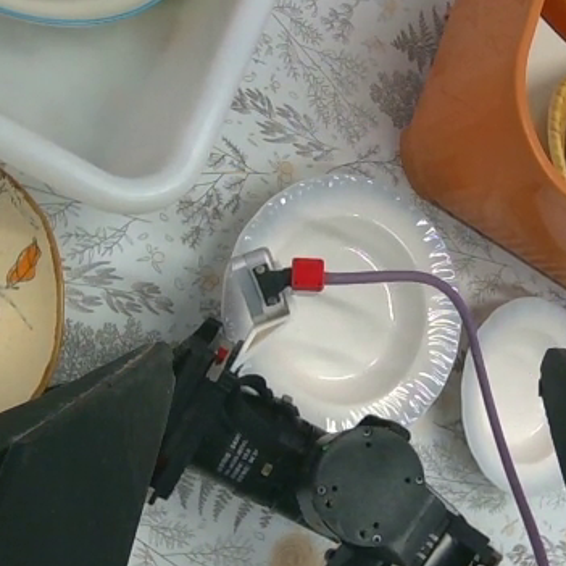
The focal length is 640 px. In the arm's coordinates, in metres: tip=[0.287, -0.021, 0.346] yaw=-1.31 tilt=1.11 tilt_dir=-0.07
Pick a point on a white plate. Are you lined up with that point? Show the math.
White plate: at (362, 350)
Where the gripper would land, going straight down: (90, 361)
Gap right in the image ≈ 0.206 m
Gap up in the image ≈ 0.010 m
Image right, in the arm's axes = (cos(yaw), sin(yaw)) = (cos(-1.31), sin(-1.31)) = (0.258, -0.966)
Image up, in the arm's axes = (-sin(yaw), cos(yaw)) = (0.966, 0.258)
Move = gap right × image right + gap up × image up = 0.206 × (0.258, -0.966) + 0.010 × (0.966, 0.258) = (0.063, -0.196) m
Goal = tip + move = (0.287, -0.021) + (0.063, -0.196) = (0.350, -0.217) m
Distance to move = √(0.063² + (-0.196)²) = 0.206 m
Lined up (within 0.02 m)? 0.206 ≥ 0.02, so no
